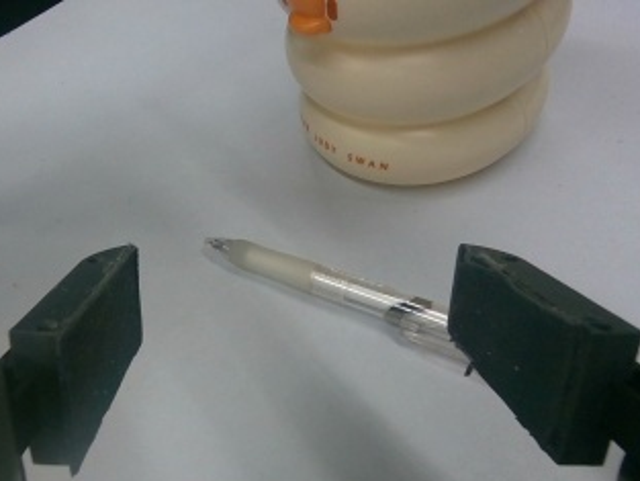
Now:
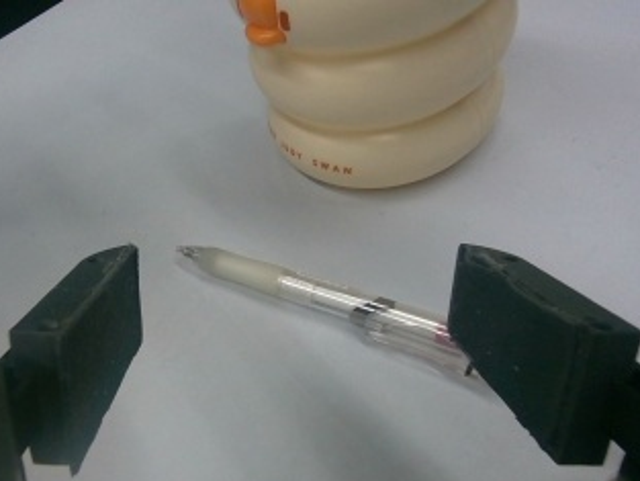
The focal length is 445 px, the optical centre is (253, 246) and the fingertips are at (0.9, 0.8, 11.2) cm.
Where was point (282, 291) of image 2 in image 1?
[314, 287]
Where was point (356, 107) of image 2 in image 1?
[398, 101]
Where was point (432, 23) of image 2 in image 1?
[484, 16]
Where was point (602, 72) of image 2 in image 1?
out of view
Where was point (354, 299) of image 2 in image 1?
[389, 298]
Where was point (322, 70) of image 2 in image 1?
[363, 61]
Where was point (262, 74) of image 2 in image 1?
[300, 65]
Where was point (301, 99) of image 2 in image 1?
[338, 90]
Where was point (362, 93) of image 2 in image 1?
[405, 86]
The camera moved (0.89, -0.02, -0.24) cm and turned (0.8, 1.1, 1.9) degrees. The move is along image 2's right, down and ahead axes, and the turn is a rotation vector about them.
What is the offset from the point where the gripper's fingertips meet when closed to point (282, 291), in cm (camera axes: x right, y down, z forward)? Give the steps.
In image 1: (314, 287)
Lens distortion: small
Corrected for the turn = (314, 287) rotated by (-0.8, -1.1, -1.9) degrees = (307, 291)
Shift in x = 307 − 282 = 25 px
Pixels from centre = 307 − 253 = 54 px
Depth = (focal length × move right − pixels from centre × move ahead) / shift = (445 × 0.89 − 54 × (-0.24)) / 25 = (396.05 − (-12.96)) / 25 = 409.01 / 25 = 16.4 cm
Right of the camera = (x − centre x) × depth / focal length = (282 − 253) × 16.4 / 445 = 1.1 cm
Down from the camera = (y − centre y) × depth / focal length = (291 − 246) × 16.4 / 445 = 1.7 cm
Offset = (right, down, depth) − fingertips = (1.1, 1.7, 16.4) − (0.9, 0.8, 11.2) = (0.2, 0.9, 5.2) cm
Between the fingers? no
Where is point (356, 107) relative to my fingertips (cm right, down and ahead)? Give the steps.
In image 1: (398, 101)
Lens distortion: small
Corrected for the turn = (398, 101) rotated by (-0.8, -1.1, -1.9) degrees = (383, 104)
Shift in x = 383 − 356 = 27 px
Pixels from centre = 383 − 253 = 130 px
Depth = (focal length × move right − pixels from centre × move ahead) / shift = (445 × 0.89 − 130 × (-0.24)) / 27 = (396.05 − (-31.2)) / 27 = 427.25 / 27 = 15.8 cm
Right of the camera = (x − centre x) × depth / focal length = (356 − 253) × 15.8 / 445 = 3.7 cm
Down from the camera = (y − centre y) × depth / focal length = (107 − 246) × 15.8 / 445 = -4.9 cm
Offset = (right, down, depth) − fingertips = (3.7, -4.9, 15.8) − (0.9, 0.8, 11.2) = (2.8, -5.7, 4.6) cm
Between the fingers? no
